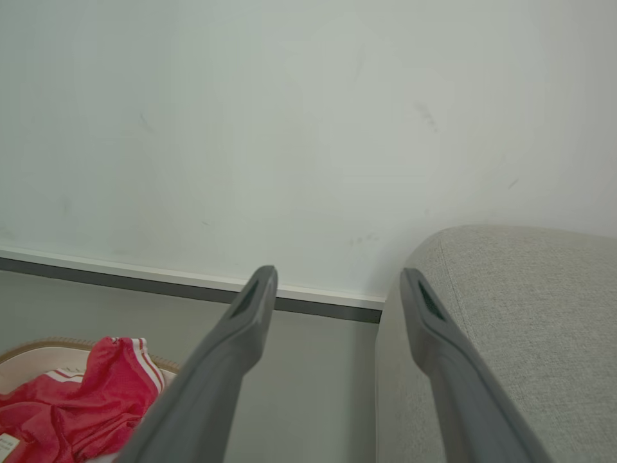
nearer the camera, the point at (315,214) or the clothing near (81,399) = The clothing near (81,399).
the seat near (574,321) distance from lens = 216 millimetres.
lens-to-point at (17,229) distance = 701 millimetres.
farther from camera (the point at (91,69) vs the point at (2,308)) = The point at (2,308).
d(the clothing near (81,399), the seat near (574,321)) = 537 millimetres.
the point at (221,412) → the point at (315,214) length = 500 millimetres.
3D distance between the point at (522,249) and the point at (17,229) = 933 millimetres.
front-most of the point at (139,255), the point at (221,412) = The point at (221,412).
